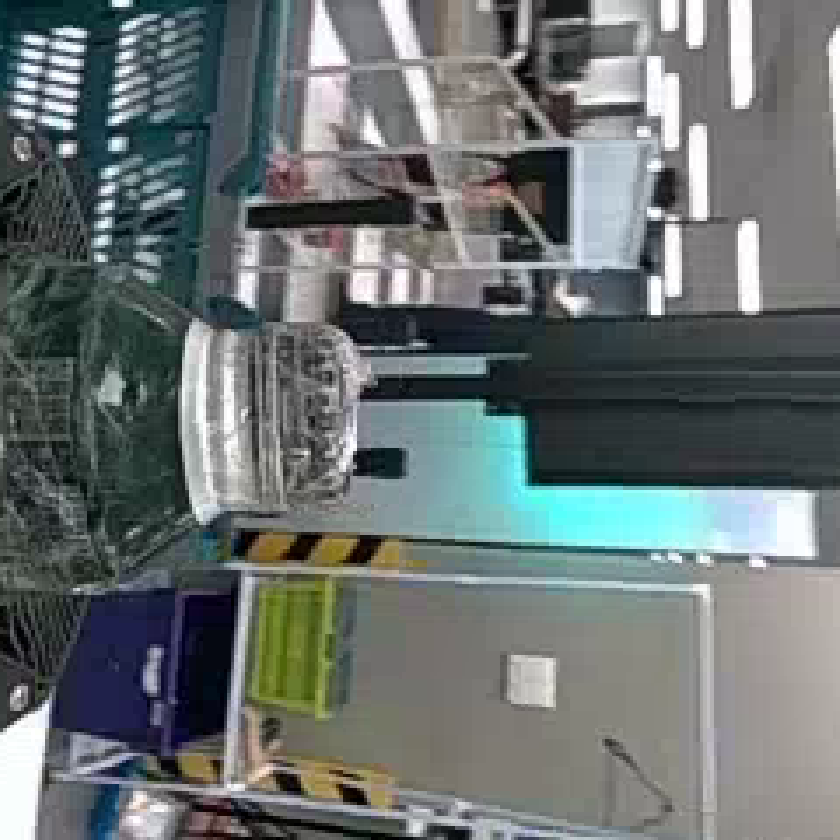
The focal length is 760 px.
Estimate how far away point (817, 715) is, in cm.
181.4
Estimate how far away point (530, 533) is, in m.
2.135
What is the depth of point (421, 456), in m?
2.277
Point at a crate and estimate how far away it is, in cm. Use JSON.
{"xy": [309, 607], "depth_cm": 187.1}
